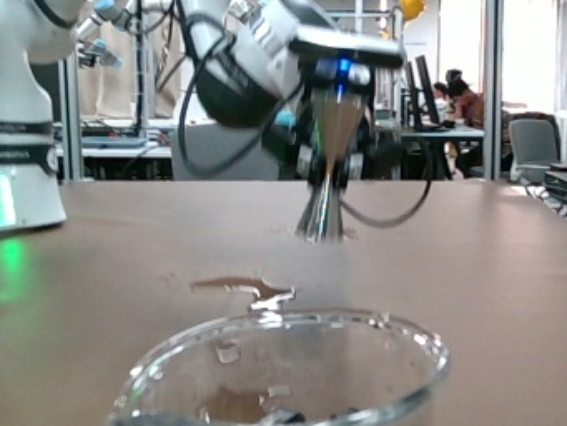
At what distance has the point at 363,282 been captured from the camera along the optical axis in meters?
0.829

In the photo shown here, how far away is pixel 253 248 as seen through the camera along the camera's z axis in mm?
1018

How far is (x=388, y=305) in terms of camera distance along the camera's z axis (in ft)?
2.417

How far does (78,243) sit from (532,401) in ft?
2.577

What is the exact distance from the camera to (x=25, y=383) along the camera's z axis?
56.9cm

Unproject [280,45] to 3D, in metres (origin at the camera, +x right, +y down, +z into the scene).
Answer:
(-0.002, -0.155, 0.595)

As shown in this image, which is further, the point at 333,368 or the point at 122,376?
the point at 122,376

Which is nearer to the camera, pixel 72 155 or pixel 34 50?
pixel 34 50

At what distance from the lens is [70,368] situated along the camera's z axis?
1.953 ft

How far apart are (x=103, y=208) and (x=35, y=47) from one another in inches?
15.97

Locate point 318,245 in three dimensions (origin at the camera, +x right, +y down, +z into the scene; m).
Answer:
(0.058, 0.051, 1.033)

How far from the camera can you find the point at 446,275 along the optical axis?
33.22 inches

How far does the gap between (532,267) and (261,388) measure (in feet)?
2.671

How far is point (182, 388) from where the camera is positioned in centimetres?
13.0

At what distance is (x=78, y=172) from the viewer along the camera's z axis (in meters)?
1.874

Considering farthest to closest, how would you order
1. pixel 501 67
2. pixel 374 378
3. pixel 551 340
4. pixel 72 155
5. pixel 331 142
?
pixel 72 155
pixel 501 67
pixel 551 340
pixel 331 142
pixel 374 378

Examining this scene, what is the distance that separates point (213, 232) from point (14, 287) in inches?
14.67

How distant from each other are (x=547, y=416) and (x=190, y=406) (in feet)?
1.376

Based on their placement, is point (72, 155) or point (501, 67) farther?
point (72, 155)

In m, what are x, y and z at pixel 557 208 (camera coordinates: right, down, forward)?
(0.596, -0.008, 1.338)

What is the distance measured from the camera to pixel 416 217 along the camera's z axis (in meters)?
1.235

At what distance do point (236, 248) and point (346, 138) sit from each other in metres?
0.486

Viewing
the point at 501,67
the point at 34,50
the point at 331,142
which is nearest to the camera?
the point at 331,142
